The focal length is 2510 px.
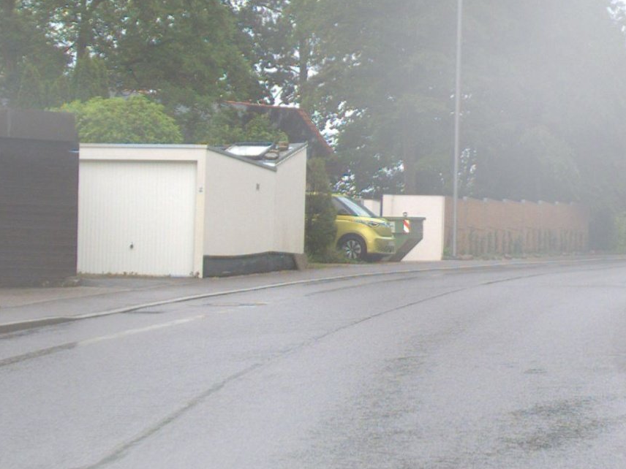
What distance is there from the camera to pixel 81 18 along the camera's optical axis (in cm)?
7484

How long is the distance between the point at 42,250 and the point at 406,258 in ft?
93.0

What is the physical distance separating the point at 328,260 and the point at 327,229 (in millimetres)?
7559

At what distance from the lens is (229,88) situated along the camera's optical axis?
78.2 m

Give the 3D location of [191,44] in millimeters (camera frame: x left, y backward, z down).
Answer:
(3785, -78168, -5908)

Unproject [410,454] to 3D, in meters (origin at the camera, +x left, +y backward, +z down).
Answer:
(-0.58, -14.97, 1.31)

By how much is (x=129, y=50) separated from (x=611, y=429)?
60.5 m

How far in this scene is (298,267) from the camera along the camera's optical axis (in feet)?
179

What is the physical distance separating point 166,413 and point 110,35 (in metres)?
59.6

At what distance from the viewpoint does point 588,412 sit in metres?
17.9

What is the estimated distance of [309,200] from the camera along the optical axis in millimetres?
56120

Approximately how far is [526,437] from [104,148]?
34.2 metres

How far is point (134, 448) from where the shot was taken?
612 inches

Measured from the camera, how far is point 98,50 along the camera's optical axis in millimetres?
77059

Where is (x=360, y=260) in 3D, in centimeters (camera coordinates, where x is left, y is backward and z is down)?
(-113, -6056, 63)

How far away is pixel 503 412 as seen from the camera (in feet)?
59.1

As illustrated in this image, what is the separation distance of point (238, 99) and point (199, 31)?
8.64ft

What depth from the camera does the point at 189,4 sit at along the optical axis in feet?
245
